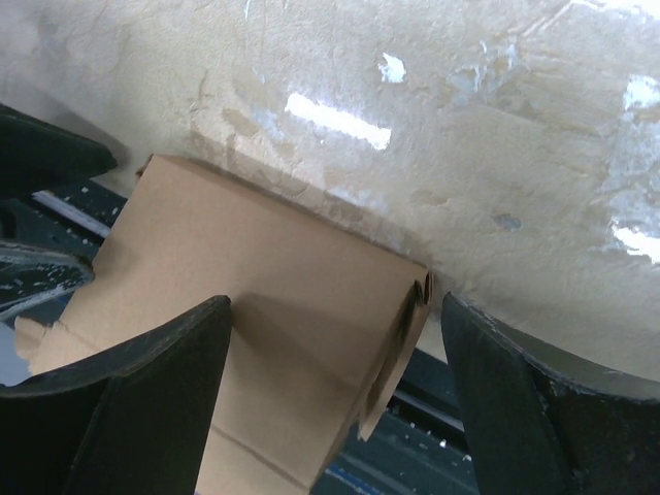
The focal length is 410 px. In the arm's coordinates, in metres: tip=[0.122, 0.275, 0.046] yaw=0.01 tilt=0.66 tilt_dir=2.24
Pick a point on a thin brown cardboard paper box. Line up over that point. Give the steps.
Thin brown cardboard paper box: at (331, 308)
Where the gripper would land: (334, 302)
Error right in the picture ≈ 0.000 m
Error up in the picture ≈ -0.001 m
Picture right, in the arm's axes = (cos(yaw), sin(yaw)) = (cos(0.01), sin(0.01)) = (1.000, 0.010)
Picture up, in the arm's axes = (-sin(yaw), cos(yaw)) = (-0.010, 1.000)
Move = error right * picture right + error up * picture up = 0.000 * (1.000, 0.010) + (-0.001) * (-0.010, 1.000) = (0.000, -0.001) m
Target = tip + move = (0.122, 0.275) + (0.000, -0.001) = (0.122, 0.274) m
Length of the move = sqrt(0.000^2 + (-0.001)^2) = 0.001 m
Lined up before the move (within 0.02 m)? 0.001 < 0.02, so yes
